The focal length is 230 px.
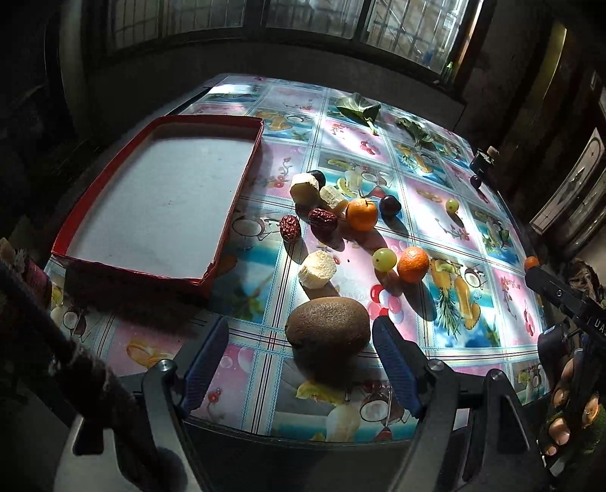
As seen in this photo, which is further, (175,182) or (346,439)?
(175,182)

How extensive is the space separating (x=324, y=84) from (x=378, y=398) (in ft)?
4.692

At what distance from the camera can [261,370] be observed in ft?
0.506

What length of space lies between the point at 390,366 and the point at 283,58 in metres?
1.445

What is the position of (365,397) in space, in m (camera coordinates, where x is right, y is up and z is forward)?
(0.050, -0.109, 0.151)

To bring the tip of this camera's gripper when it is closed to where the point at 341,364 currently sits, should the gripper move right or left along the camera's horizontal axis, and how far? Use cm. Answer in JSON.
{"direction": "right", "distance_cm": 3.2}

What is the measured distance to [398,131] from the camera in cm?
46.7

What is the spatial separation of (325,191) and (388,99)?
50.86 inches

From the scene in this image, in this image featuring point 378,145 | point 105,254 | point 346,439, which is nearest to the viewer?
point 346,439

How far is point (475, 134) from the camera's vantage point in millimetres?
1085

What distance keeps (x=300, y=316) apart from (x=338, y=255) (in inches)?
3.62

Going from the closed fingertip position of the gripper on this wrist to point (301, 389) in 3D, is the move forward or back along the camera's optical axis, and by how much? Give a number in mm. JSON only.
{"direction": "forward", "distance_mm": 20}

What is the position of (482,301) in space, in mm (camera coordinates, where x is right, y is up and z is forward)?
(231, -57, 227)

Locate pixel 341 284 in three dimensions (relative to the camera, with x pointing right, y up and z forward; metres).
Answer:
(0.038, -0.026, 0.210)

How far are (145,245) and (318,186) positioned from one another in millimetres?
195

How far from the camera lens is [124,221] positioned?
20.4 cm

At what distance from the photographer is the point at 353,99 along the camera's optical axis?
0.491 meters

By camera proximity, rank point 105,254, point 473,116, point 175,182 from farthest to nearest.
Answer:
1. point 473,116
2. point 175,182
3. point 105,254

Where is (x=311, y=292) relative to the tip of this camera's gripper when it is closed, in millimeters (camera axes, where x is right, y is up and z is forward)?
(10, 3, 70)

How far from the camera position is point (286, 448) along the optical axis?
0.395ft

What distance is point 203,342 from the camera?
0.086 m

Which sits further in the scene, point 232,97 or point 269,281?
point 232,97

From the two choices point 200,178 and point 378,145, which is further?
point 378,145

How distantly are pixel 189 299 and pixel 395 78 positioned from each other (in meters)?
1.456

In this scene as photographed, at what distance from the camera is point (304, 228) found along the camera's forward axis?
0.241m

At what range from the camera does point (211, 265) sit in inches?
6.41

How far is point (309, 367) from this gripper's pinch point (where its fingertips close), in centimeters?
5.8
